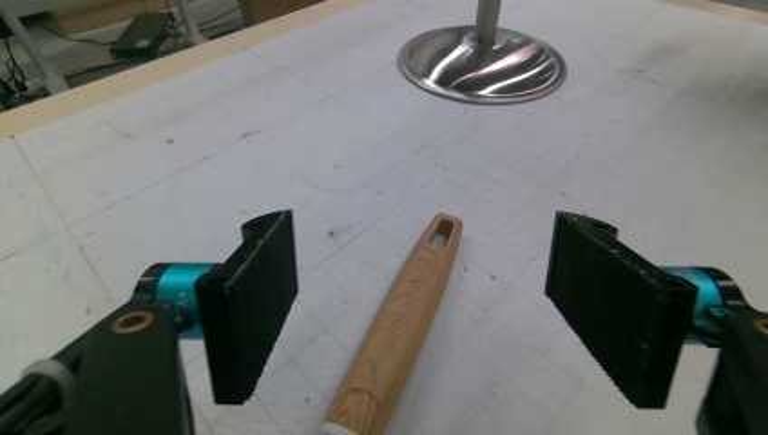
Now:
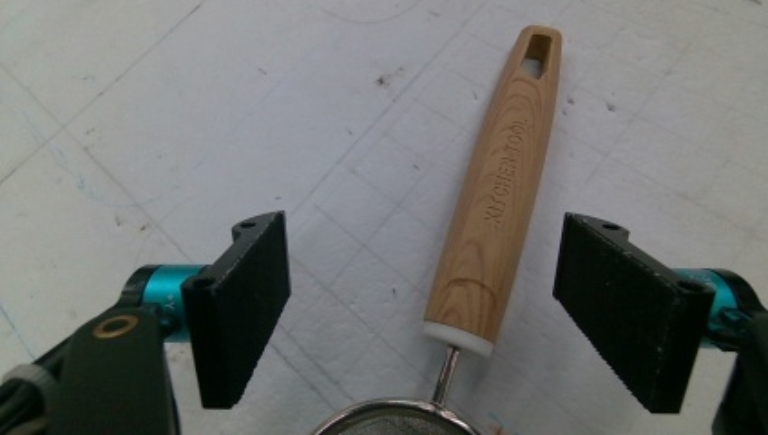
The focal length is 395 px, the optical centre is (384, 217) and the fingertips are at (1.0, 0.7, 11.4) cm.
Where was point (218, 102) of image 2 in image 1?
[202, 228]
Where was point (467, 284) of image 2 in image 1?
[360, 393]
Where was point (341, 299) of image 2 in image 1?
[262, 402]
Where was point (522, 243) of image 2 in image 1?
[410, 370]
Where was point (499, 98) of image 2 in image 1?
[411, 259]
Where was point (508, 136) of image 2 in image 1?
[410, 287]
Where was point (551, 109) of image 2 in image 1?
[447, 272]
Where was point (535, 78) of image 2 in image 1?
[438, 249]
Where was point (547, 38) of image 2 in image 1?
[450, 223]
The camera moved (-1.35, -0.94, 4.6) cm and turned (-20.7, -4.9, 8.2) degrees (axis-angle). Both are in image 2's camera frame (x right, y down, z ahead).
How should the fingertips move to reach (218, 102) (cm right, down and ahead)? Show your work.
In image 1: (202, 228)
Lens distortion: small
With the camera's turn undone = (202, 228) rotated by (20.7, 4.9, -8.2) degrees = (228, 108)
Disparity in x = 228 - 218 = 10 px
Pixels from centre = 228 - 384 = -156 px
Depth = (focal length * move right - pixels from centre * move ahead) / disparity = (395 * (-1.35) - (-156) * 4.6) / 10 = (-533.25 - (-717.6)) / 10 = 184.35 / 10 = 18.4 cm
Right of the camera = (x - centre x) * depth / focal length = (218 - 384) * 18.4 / 395 = -7.7 cm
Down from the camera = (y - centre y) * depth / focal length = (102 - 217) * 18.4 / 395 = -5.4 cm
Offset = (right, down, depth) - fingertips = (-7.7, -5.4, 18.4) - (1.0, 0.7, 11.4) = (-8.7, -6.1, 7.0) cm
Between the fingers? no
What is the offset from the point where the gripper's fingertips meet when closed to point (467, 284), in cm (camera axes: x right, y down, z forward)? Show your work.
In image 1: (360, 393)
Lens distortion: small
With the camera's turn undone = (360, 393) rotated by (20.7, 4.9, -8.2) degrees = (408, 239)
Disparity in x = 408 - 467 = -59 px
Pixels from centre = 408 - 384 = 24 px
Depth = (focal length * move right - pixels from centre * move ahead) / disparity = (395 * (-1.35) - 24 * 4.6) / (-59) = (-533.25 - 110.4) / (-59) = -643.65 / (-59) = 10.9 cm
Right of the camera = (x - centre x) * depth / focal length = (467 - 384) * 10.9 / 395 = 2.3 cm
Down from the camera = (y - centre y) * depth / focal length = (284 - 217) * 10.9 / 395 = 1.8 cm
Offset = (right, down, depth) - fingertips = (2.3, 1.8, 10.9) - (1.0, 0.7, 11.4) = (1.3, 1.1, -0.5) cm
Between the fingers? yes
